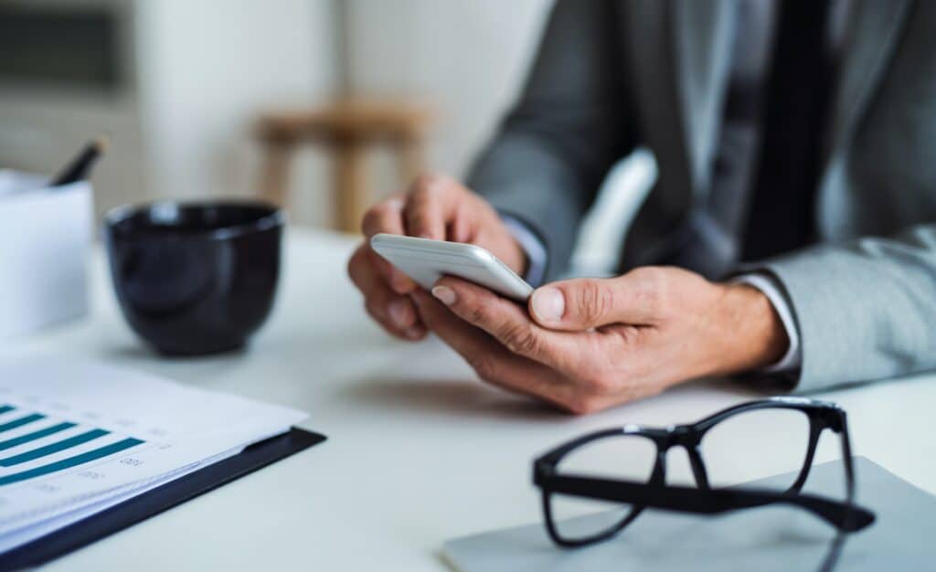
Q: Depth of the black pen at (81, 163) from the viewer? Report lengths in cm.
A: approx. 90.1 cm
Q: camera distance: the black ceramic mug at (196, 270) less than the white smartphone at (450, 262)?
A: no
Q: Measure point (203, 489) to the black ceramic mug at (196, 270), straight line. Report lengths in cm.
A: approx. 18.7 cm
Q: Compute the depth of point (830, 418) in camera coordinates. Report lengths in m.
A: approx. 0.615 m
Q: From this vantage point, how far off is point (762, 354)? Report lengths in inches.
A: approx. 29.2 in
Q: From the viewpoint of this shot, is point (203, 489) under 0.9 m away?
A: yes
